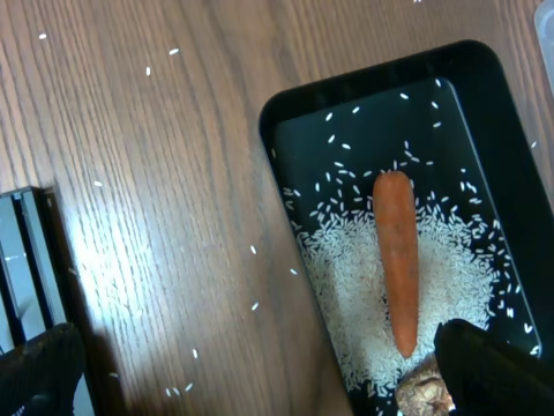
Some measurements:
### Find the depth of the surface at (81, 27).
around 26.2 cm

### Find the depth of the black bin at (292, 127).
around 28.1 cm

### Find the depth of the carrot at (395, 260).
around 26.3 cm

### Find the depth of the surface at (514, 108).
around 26.8 cm

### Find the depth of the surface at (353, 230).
around 28.4 cm

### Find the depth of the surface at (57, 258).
around 24.1 cm

